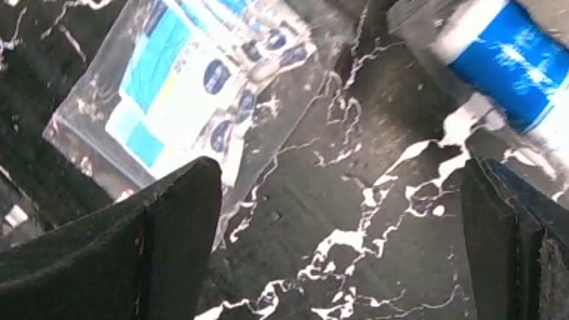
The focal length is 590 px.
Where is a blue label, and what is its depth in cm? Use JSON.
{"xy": [516, 65], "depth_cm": 18.3}
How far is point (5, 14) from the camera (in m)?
0.243
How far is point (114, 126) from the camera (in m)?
0.244
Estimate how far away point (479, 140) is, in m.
0.224
